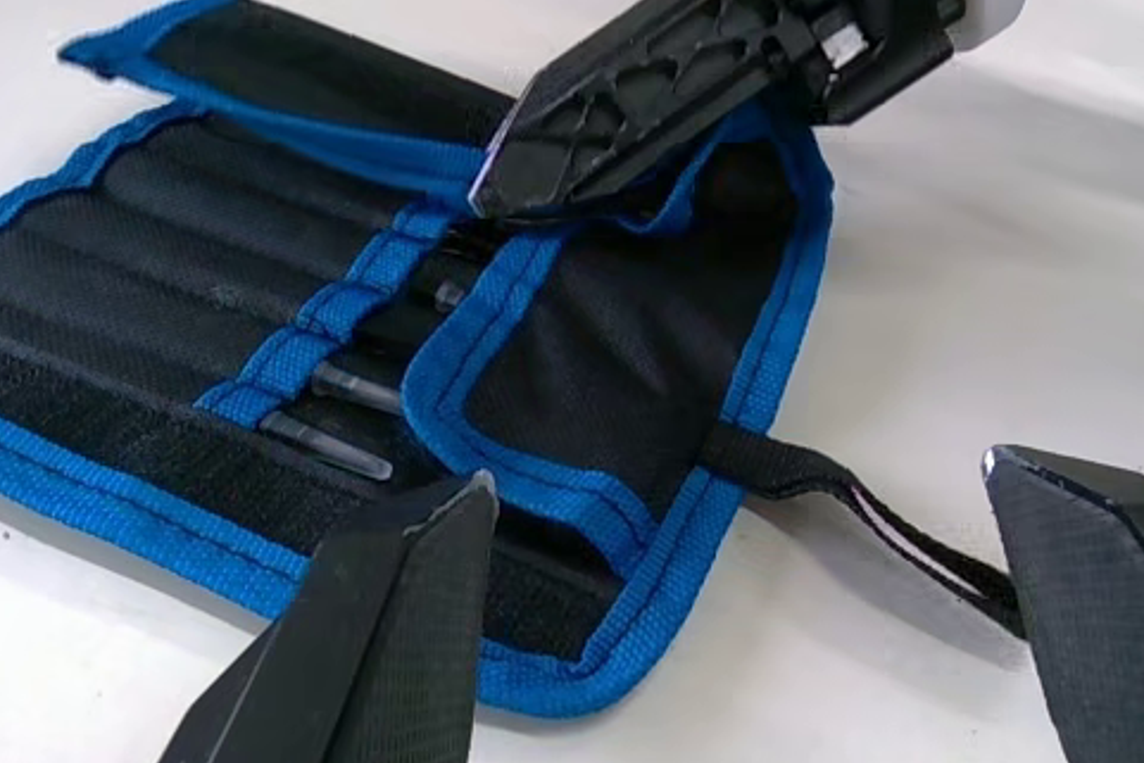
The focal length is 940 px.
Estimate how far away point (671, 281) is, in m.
0.207
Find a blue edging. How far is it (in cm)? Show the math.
Pixel: (72, 490)
Endpoints: (76, 527), (103, 466)
Size in pixels = sqrt((103 - 76)^2 + (527 - 466)^2) = 67 px
True size ≈ 1.1 cm
Depth = focal length * true size / size in pixels = 940 * 1.1 / 67 = 15.4 cm
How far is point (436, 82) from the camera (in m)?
0.243
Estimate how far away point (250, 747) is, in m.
0.059
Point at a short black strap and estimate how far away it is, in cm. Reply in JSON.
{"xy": [776, 469], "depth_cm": 17.5}
